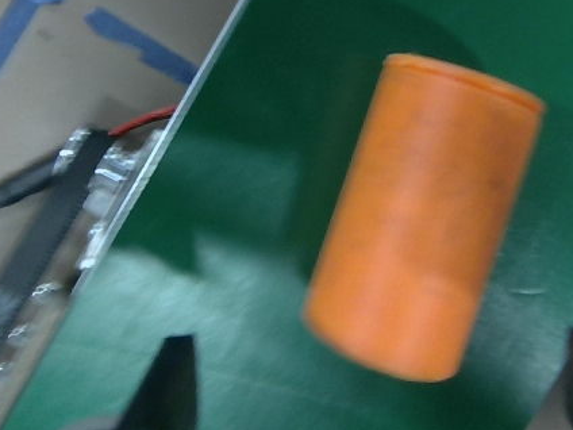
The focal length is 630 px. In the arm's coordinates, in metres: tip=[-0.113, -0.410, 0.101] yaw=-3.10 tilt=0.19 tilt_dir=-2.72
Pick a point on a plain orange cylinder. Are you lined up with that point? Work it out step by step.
Plain orange cylinder: pixel (449, 134)
Spot straight below the gripper: (369, 337)
Offset right in the image ≈ 0.022 m
Offset up in the image ≈ 0.053 m
Image right, in the arm's axes = (cos(yaw), sin(yaw)) = (cos(-3.10), sin(-3.10)) = (-0.999, -0.042)
Image up, in the arm's axes = (-sin(yaw), cos(yaw)) = (0.042, -0.999)
Move = offset right × image right + offset up × image up = 0.022 × (-0.999, -0.042) + 0.053 × (0.042, -0.999) = (-0.020, -0.054) m
New position = tip + move = (-0.113, -0.410) + (-0.020, -0.054) = (-0.133, -0.464) m
Length of the move = √((-0.020)² + (-0.054)²) = 0.058 m
Lined up (within 0.02 m)? 0.058 ≥ 0.02, so no
